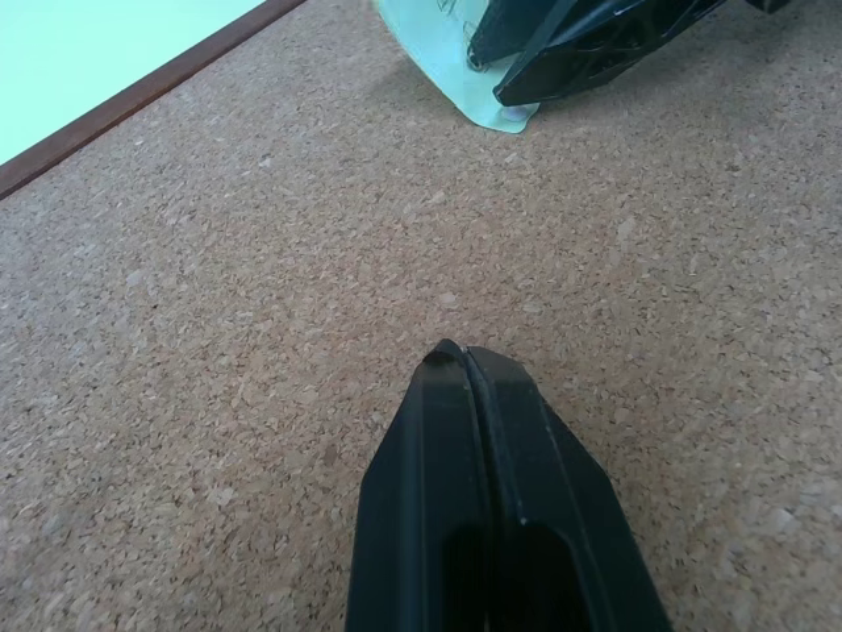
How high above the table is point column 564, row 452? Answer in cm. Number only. 2.2
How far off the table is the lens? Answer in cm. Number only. 9.2
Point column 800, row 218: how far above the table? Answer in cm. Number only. 0.0
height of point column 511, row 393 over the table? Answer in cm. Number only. 1.8
